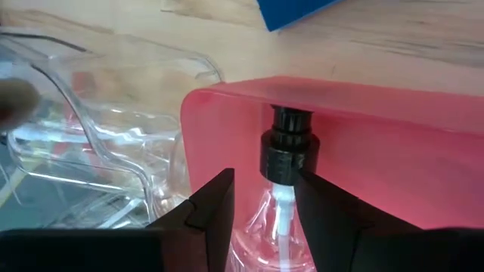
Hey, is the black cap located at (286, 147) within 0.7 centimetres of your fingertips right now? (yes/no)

No

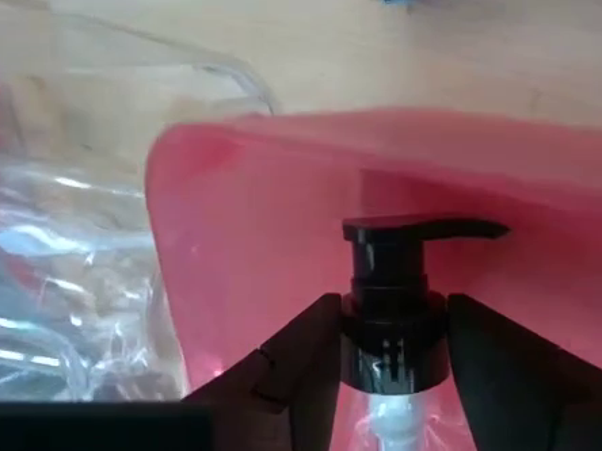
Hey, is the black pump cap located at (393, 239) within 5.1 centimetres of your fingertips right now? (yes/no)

Yes

